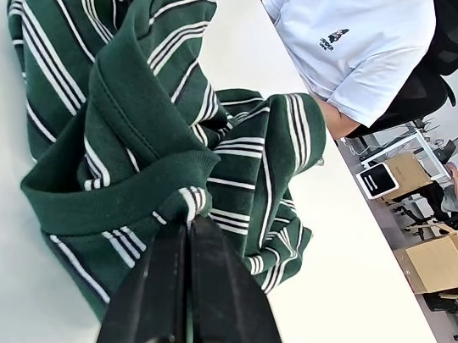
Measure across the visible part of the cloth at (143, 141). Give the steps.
True size ≈ 16.0 cm
Opposite edges: (30, 150), (324, 127)
Apparent size = √((324 − 30)² + (150 − 127)²) = 295 px
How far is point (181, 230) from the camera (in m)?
0.09
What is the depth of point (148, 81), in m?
0.10
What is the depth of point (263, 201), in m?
0.14
